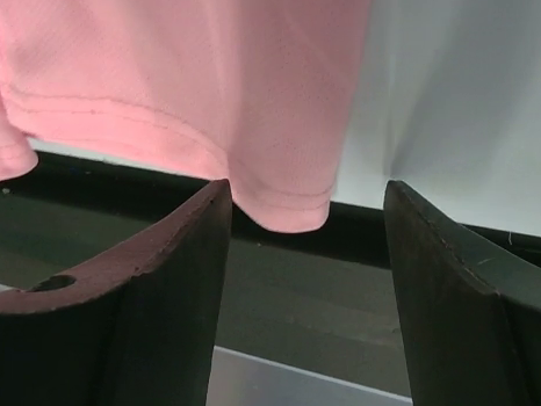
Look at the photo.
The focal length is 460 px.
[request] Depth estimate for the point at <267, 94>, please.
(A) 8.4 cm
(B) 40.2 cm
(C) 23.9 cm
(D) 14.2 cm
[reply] (D)
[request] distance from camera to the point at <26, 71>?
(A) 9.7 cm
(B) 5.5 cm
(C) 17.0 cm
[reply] (C)
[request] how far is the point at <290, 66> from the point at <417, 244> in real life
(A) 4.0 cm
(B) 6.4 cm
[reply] (B)
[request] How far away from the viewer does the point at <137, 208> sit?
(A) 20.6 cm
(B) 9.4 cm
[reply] (A)
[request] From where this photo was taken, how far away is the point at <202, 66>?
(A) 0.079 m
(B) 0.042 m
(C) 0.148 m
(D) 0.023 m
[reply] (C)
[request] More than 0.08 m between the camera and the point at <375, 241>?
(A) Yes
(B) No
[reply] (A)
